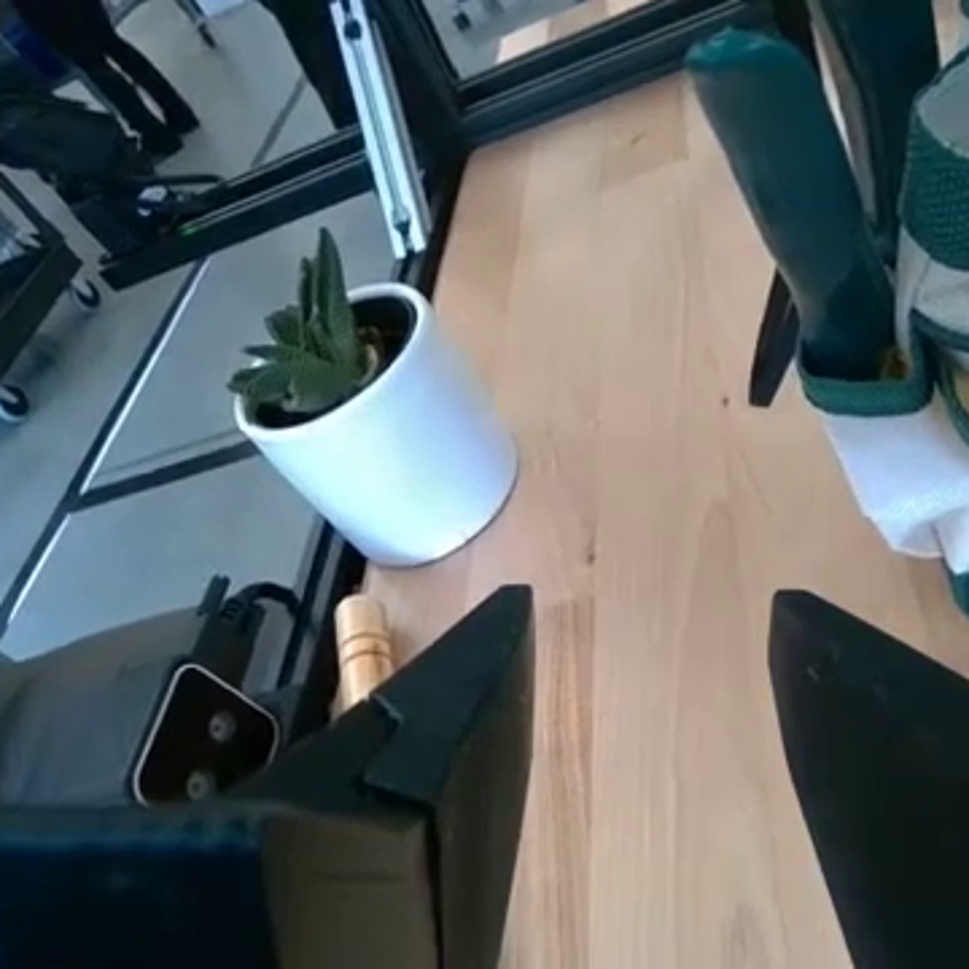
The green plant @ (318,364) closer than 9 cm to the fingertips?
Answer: nope
